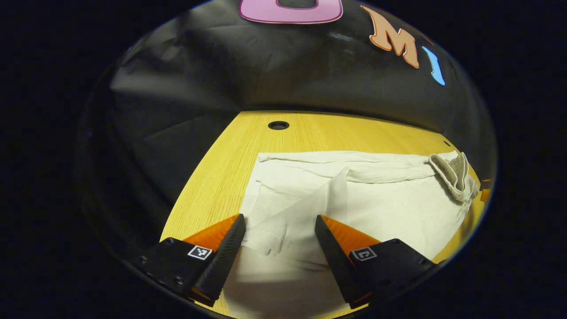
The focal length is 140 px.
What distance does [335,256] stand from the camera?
0.077 metres

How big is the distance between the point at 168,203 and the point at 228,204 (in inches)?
19.16

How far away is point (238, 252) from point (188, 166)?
46.2cm

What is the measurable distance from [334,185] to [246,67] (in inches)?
14.97

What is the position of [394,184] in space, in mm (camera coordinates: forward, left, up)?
(169, -174, -38)

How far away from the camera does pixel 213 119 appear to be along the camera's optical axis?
41.2 cm

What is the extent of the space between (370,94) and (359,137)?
0.701 ft

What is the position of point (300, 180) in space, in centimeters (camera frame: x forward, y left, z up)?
(18.5, -2.4, -2.7)

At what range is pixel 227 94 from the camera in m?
0.358

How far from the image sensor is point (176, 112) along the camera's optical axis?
13.16 inches

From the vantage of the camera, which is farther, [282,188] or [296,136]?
[296,136]

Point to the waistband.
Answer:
(454, 175)

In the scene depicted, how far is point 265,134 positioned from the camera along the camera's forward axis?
0.306 m

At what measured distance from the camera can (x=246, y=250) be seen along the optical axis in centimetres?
10.6

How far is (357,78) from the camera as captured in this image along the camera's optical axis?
30.9 centimetres

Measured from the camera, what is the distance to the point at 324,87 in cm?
34.8

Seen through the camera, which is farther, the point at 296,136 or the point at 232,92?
the point at 232,92
